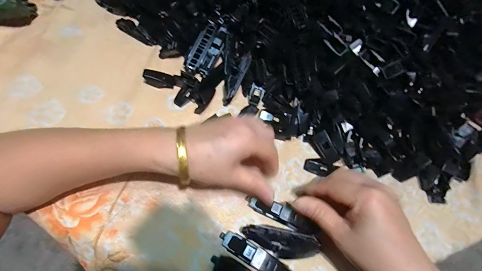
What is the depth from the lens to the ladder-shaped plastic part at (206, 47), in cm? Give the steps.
Opposite edges: (220, 25), (192, 74)
Physical span parallel to the image plane ≈ 8.2 cm
Apparent span = √((220 − 192)² + (74 − 25)²) = 56 px
Focal length ≈ 250 px
Distance from the camera = focal length × physical span / apparent span = 250 × 8.2 / 56 = 36.6 cm
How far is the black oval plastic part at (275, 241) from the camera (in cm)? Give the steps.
Opposite edges: (240, 231), (320, 249)
Physical span parallel to the image plane ≈ 8.4 cm
Apparent span = √((320 − 240)² + (249 − 231)²) = 82 px
Distance from the camera = focal length × physical span / apparent span = 250 × 8.4 / 82 = 25.6 cm
